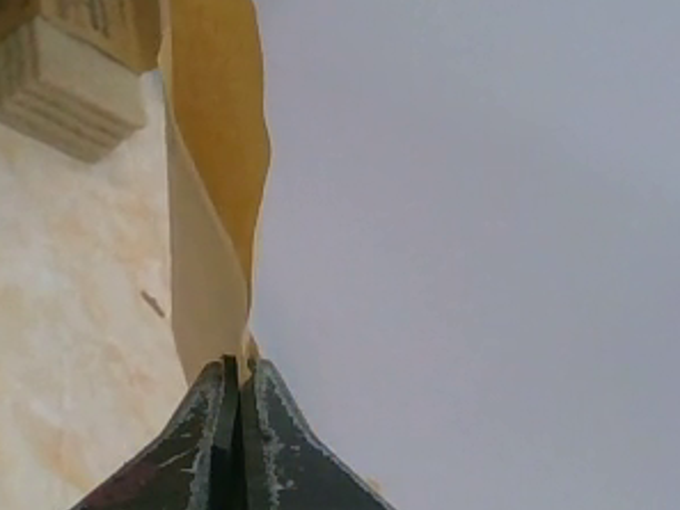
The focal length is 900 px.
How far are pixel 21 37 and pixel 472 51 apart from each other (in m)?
0.316

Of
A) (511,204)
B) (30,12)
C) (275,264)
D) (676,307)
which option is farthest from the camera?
(275,264)

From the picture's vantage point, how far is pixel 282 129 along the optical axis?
72.2 cm

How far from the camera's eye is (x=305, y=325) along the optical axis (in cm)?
71.9

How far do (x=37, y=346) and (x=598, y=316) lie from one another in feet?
1.227

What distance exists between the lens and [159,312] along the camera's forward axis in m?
0.620

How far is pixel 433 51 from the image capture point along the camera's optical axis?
0.672 meters

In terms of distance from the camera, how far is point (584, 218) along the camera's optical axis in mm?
635

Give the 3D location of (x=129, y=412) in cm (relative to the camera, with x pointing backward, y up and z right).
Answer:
(-54.9, -9.8, -13.1)

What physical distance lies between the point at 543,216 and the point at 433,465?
20.3 cm

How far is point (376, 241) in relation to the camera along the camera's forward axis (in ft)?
2.279

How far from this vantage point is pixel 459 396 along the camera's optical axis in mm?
673

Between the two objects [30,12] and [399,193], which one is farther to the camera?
[399,193]

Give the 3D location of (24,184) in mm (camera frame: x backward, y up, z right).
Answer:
(-547, 44, -198)

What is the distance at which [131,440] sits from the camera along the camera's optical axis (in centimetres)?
54.1

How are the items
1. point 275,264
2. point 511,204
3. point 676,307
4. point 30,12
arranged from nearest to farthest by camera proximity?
1. point 30,12
2. point 676,307
3. point 511,204
4. point 275,264

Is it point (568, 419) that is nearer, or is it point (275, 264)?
point (568, 419)

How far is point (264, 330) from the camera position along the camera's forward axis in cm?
73.4

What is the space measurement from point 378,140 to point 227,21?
54.3 cm

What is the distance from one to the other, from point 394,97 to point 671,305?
0.245 metres

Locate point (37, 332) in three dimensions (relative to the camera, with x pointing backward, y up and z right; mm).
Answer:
(-505, -45, -175)

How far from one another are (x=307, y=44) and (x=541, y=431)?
34.2cm
